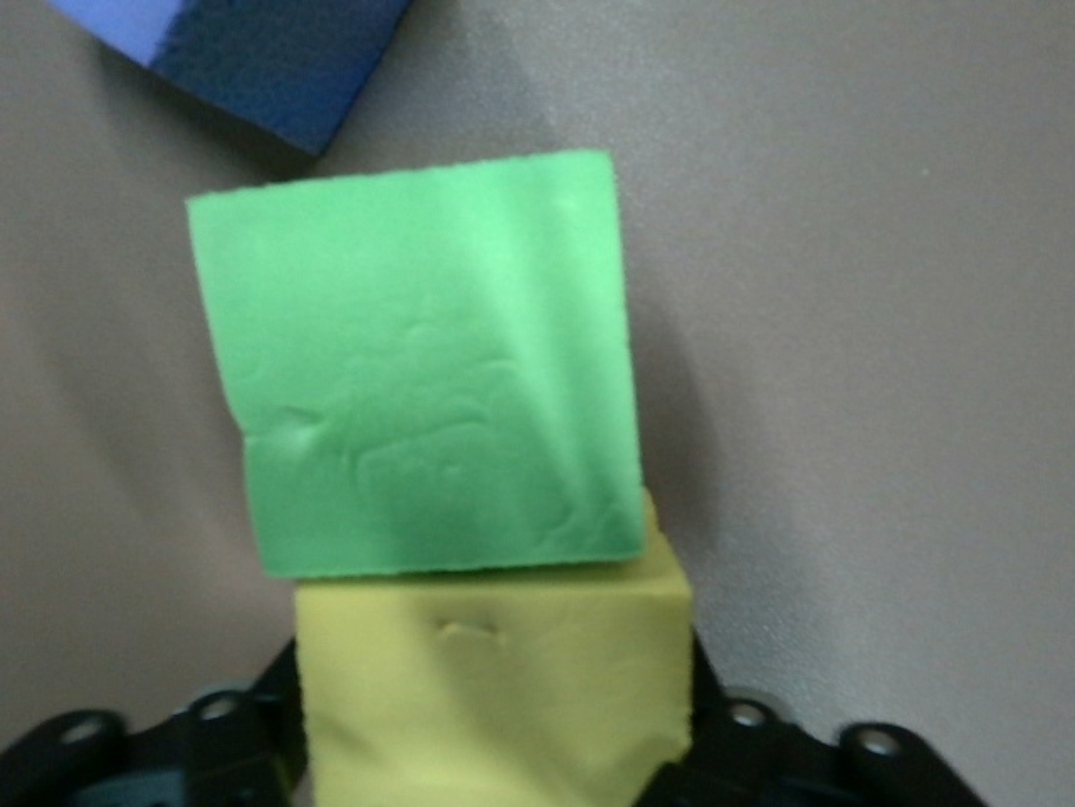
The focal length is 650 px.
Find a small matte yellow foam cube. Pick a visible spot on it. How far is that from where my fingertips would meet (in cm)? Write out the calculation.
Where the fingertips would meet: at (501, 656), depth ≈ 16.4 cm
Small matte yellow foam cube: at (524, 688), depth ≈ 10.3 cm
Ahead = object depth − fingertip depth = 10.3 − 16.4 = -6.1 cm
Right of the fingertips ≈ 0.8 cm
Down from the fingertips ≈ -1.8 cm
Total distance = √(ahead² + right² + down²) = √((-6.1)² + 0.8² + (-1.8)²) = 6.4 cm
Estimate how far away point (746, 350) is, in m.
0.150
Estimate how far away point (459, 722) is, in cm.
10.5
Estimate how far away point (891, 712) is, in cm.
16.4
